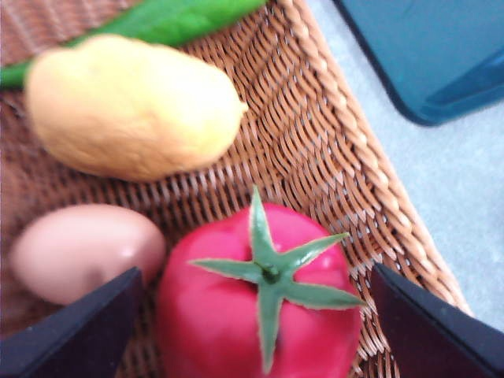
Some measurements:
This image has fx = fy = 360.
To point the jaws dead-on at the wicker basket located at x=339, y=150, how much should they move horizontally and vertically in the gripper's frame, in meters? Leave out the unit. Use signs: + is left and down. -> [-0.038, -0.028]
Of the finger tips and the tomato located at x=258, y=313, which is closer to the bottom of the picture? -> the tomato located at x=258, y=313
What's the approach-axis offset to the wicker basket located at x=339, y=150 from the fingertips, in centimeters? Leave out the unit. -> 6.2
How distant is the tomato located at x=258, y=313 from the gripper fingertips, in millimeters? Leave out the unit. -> 14
